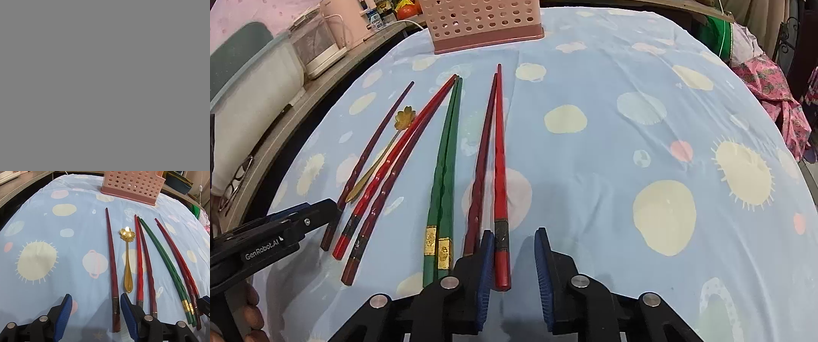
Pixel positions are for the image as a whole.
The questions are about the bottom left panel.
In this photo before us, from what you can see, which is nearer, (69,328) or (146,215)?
(69,328)

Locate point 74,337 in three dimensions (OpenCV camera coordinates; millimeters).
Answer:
(-29, 81, 93)

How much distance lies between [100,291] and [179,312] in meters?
0.120

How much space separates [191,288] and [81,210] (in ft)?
0.840

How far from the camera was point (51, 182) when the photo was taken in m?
0.347

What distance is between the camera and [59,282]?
12.8cm

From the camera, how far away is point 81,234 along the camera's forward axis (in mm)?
184

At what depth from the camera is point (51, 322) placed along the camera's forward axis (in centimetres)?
6.6

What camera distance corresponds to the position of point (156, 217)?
27.3 centimetres

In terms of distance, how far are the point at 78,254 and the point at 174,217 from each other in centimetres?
33.0

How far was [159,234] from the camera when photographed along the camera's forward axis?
227 mm

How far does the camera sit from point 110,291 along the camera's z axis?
0.133m

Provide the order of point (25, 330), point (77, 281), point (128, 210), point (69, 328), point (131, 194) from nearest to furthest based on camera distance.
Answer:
1. point (25, 330)
2. point (69, 328)
3. point (77, 281)
4. point (128, 210)
5. point (131, 194)

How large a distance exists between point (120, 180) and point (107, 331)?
34.1cm

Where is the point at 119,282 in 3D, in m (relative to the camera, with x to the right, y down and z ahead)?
(0.019, 0.032, 0.143)

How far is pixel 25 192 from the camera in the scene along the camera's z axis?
26.7cm

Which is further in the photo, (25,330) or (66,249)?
(66,249)
